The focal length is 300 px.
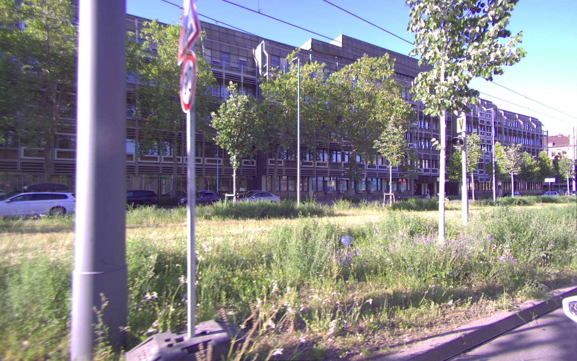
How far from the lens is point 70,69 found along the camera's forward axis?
234 cm

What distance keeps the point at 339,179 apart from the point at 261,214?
112 ft

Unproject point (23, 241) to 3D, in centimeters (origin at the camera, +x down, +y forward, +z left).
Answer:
(123, 644, 582)

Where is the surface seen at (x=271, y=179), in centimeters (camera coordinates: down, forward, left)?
(-41, 4041, 267)

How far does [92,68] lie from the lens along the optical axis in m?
2.31

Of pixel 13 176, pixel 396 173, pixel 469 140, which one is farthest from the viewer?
pixel 396 173

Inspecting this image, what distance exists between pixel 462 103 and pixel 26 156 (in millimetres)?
37149

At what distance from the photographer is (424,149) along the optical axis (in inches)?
2387

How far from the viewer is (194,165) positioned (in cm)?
3770

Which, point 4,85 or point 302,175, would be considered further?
point 302,175

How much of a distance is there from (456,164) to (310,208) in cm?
4367

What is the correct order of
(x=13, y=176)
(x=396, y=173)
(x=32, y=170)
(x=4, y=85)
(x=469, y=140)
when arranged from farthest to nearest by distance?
(x=396, y=173), (x=13, y=176), (x=32, y=170), (x=469, y=140), (x=4, y=85)

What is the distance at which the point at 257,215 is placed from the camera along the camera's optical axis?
12673mm

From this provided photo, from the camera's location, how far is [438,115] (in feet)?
16.8

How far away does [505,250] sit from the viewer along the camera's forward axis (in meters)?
5.02

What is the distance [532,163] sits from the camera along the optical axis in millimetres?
60592

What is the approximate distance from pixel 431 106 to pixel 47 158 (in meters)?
30.9

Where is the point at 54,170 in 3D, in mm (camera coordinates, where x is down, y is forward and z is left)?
(-1250, 30781, 24557)

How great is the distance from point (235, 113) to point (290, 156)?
95.7 ft

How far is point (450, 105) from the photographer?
5515mm

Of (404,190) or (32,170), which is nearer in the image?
(32,170)

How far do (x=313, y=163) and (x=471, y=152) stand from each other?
832 inches

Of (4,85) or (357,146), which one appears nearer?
(4,85)
